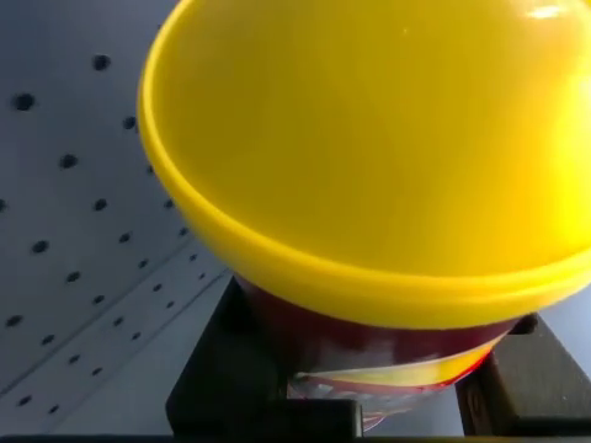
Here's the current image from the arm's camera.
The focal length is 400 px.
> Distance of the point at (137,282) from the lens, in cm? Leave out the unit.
22.9
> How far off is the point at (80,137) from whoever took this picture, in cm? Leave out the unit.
16.6
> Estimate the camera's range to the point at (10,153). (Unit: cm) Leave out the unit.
15.3
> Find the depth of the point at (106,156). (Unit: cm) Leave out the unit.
17.7
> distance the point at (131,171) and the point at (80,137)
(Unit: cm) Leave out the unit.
2.7
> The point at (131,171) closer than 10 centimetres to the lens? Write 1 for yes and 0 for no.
0
